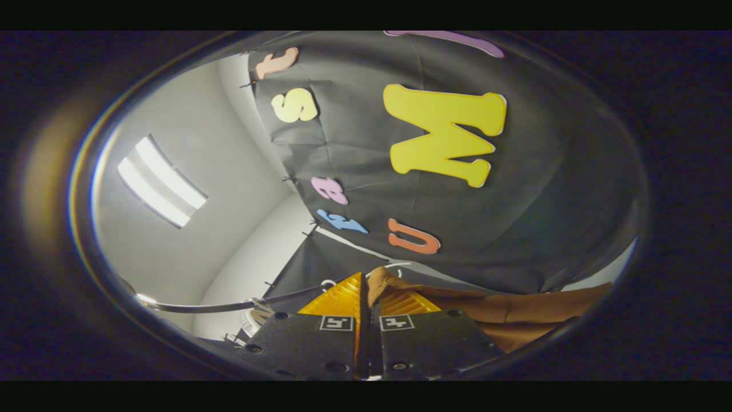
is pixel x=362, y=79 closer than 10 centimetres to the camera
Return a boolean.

false

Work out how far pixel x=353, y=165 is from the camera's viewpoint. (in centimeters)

approx. 63.4 centimetres

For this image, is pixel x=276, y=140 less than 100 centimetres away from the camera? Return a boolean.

true

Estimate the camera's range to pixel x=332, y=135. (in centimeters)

approx. 53.8 centimetres

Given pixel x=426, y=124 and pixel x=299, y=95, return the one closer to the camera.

pixel x=426, y=124

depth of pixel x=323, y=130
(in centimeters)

approx. 53.0 centimetres

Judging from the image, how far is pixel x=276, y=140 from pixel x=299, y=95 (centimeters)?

approx. 32.8 centimetres

